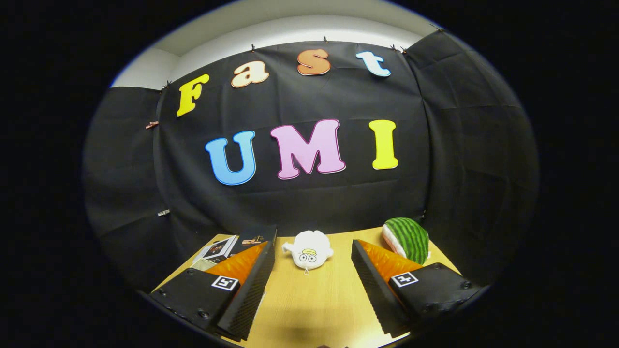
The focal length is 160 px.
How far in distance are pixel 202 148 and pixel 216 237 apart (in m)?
0.684

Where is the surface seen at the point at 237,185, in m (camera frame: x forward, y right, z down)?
(0.851, -0.446, 0.037)

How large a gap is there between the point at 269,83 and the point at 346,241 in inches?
41.04

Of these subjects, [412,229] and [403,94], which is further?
[403,94]

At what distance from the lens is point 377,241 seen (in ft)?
2.010

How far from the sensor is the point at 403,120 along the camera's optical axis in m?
0.783

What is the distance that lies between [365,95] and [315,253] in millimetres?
935

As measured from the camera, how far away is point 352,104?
762 mm

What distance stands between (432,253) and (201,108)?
148.8cm

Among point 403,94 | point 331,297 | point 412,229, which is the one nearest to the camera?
point 331,297

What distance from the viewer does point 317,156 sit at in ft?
2.697

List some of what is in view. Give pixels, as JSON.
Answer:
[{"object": "table", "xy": [309, 309]}]

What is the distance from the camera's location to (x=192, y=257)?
0.587m

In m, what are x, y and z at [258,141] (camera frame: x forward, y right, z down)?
(0.799, -0.298, -0.241)

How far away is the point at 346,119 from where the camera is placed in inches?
30.74

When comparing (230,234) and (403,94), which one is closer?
(403,94)

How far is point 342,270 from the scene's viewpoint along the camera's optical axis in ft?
1.576

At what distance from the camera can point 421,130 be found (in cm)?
79.7
